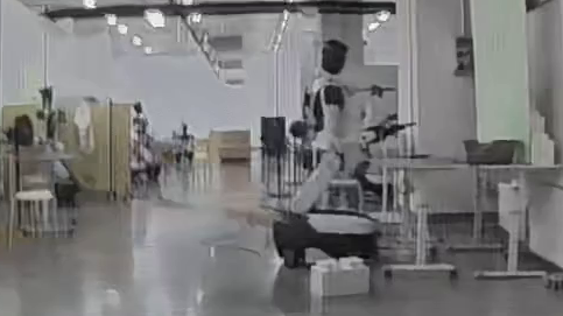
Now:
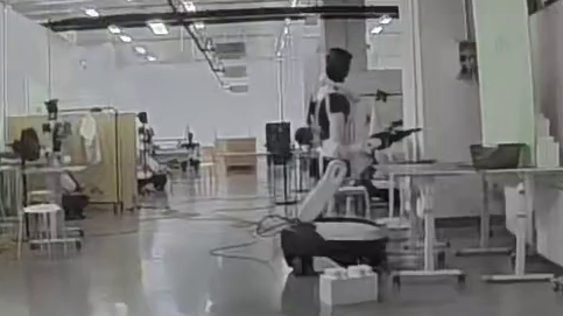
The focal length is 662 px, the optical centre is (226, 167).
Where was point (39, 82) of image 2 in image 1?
[34, 70]
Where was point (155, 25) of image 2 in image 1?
[152, 16]
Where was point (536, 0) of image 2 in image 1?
out of view
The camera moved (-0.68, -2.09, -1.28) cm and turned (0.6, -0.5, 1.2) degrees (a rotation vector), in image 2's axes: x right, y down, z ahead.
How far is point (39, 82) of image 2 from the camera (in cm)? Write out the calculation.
Same point in image 1: (34, 70)
Lens distortion: too large to triangulate
Depth ≈ 807.3 cm
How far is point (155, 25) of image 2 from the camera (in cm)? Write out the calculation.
Same point in image 1: (152, 16)
Lens distortion: small
Corrected for the turn = (152, 16) rotated by (-0.6, 0.5, -1.2) degrees = (155, 25)
Parallax in x = 155 - 155 = 0 px, too small to triangulate
Depth ≈ 797.9 cm
